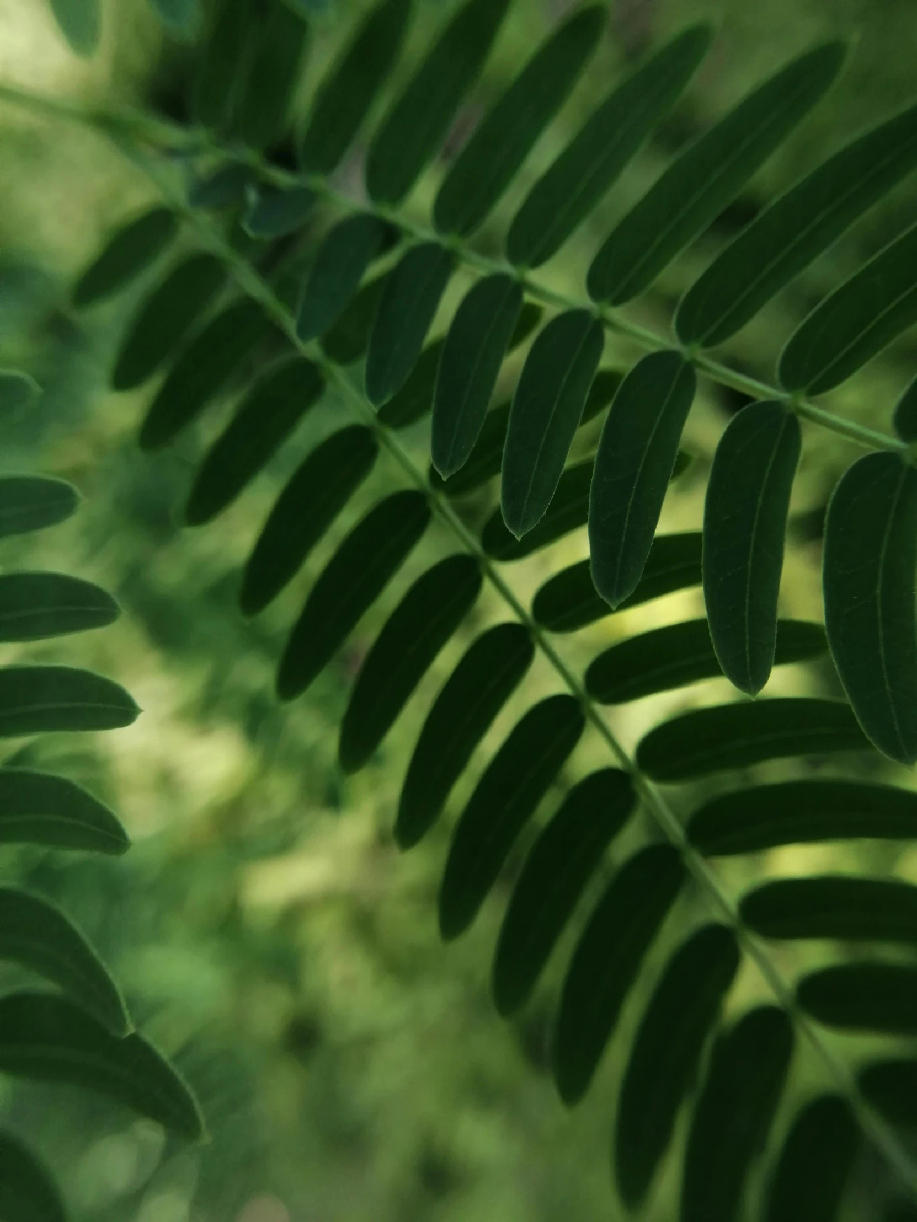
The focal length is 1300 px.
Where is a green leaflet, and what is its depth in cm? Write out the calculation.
Position in the image: (747, 538)
Edges: (737, 687), (760, 403)
Apparent size = sqrt((760 - 737)^2 + (687 - 403)^2) = 285 px
Actual size ≈ 1.2 cm
Depth = focal length * actual size / apparent size = 1300 * 1.2 / 285 = 5.5 cm
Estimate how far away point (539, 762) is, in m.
0.068
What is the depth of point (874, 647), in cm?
5.4
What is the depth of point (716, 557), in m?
0.057
